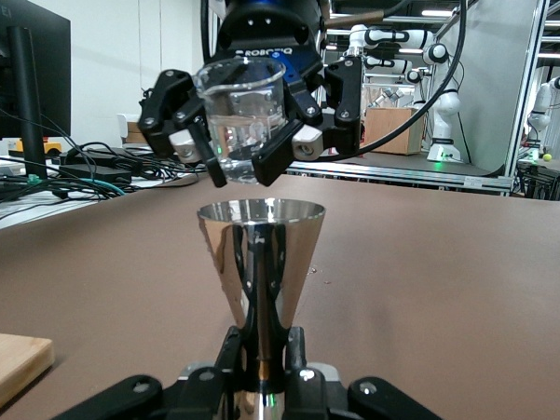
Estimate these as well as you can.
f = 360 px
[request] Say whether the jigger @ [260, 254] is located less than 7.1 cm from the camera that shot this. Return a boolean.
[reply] false
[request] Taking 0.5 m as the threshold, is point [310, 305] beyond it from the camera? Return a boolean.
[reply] false
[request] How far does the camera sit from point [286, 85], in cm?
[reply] 24.4 cm
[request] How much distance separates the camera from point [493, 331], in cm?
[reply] 32.5 cm
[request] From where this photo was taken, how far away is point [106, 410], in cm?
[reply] 9.9 cm
